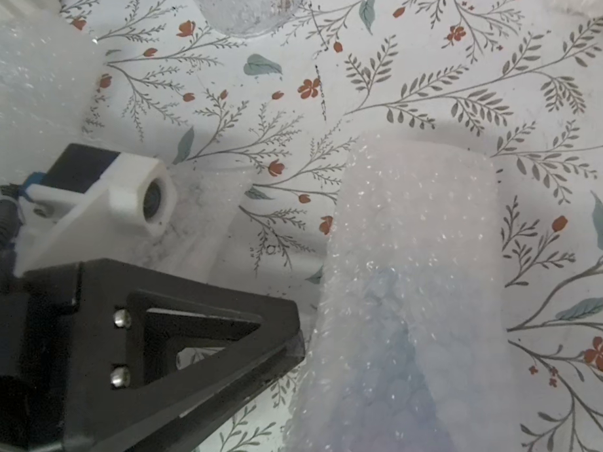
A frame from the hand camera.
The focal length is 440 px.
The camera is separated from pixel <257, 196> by 12 inches.
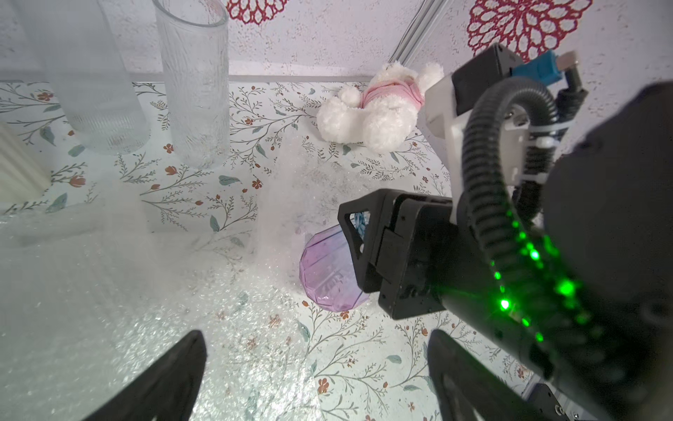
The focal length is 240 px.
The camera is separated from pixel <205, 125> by 12 inches.
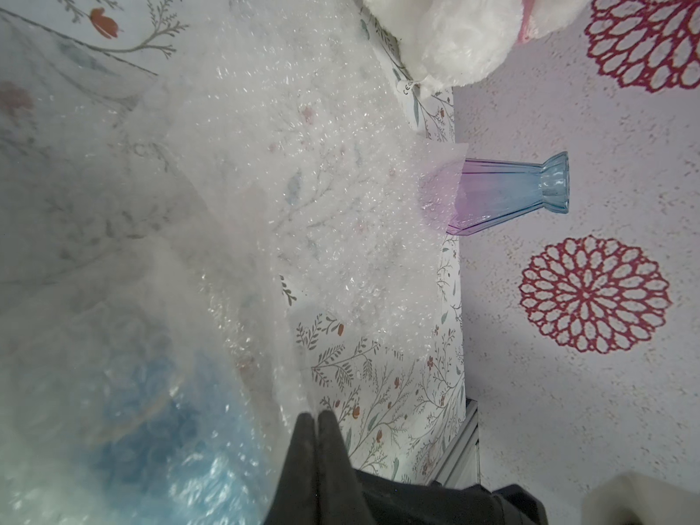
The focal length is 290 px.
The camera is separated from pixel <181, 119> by 6 inches.
